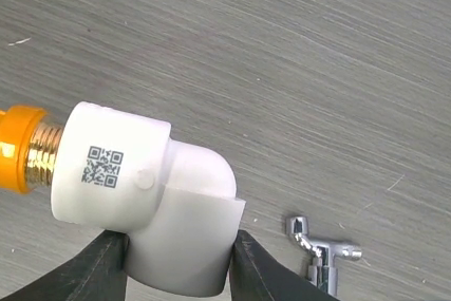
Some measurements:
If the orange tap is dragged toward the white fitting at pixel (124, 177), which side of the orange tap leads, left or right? right
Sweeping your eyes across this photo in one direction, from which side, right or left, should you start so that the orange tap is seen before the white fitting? left
